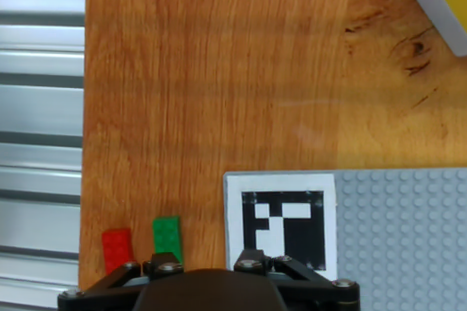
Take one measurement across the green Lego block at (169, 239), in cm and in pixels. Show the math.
True size ≈ 1.7 cm
Opposite edges: (154, 241), (180, 239)
Apparent size = √((180 − 154)² + (241 − 239)²) = 26 px
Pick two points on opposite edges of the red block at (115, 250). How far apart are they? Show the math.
True size ≈ 1.8 cm
Opposite edges: (104, 252), (132, 249)
Apparent size = √((132 − 104)² + (252 − 249)²) = 28 px
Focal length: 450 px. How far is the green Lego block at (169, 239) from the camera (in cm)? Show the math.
Distance from the camera = focal length × true size ÷ apparent size = 450 × 1.7 ÷ 26 = 29.4 cm
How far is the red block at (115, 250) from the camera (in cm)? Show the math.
Distance from the camera = focal length × true size ÷ apparent size = 450 × 1.8 ÷ 28 = 28.9 cm
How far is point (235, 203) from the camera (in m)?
0.28
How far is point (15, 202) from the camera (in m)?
0.31
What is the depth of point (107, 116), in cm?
29.6
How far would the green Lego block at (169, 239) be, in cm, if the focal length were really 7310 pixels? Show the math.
Distance from the camera = focal length × true size ÷ apparent size = 7310 × 1.7 ÷ 26 = 478.0 cm
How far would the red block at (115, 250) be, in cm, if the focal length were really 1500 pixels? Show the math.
Distance from the camera = focal length × true size ÷ apparent size = 1500 × 1.8 ÷ 28 = 96.4 cm
